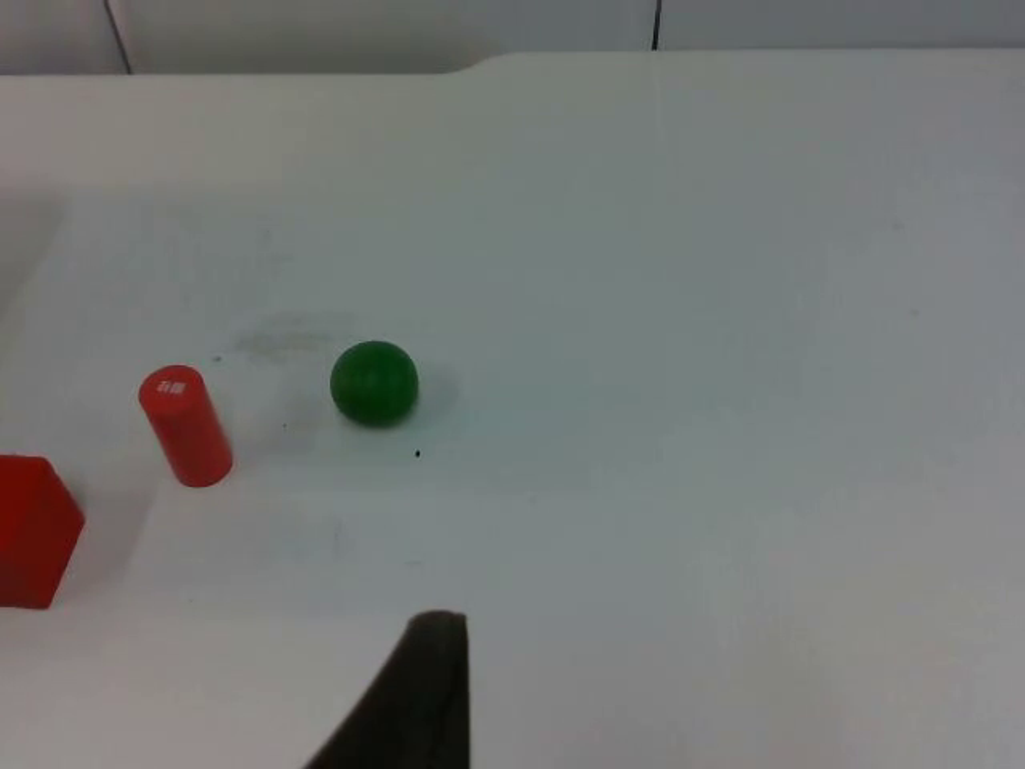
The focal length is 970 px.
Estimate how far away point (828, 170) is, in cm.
63.3
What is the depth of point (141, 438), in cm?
49.3
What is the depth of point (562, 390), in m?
0.512
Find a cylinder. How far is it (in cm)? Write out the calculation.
Pixel: (188, 430)
Opposite edges: (159, 439), (215, 412)
Apparent span = √((215 − 159)² + (439 − 412)²) = 62 px
Real span ≈ 2.7 cm
Depth = focal length × real span ÷ apparent span = 970 × 2.7 ÷ 62 = 42.2 cm
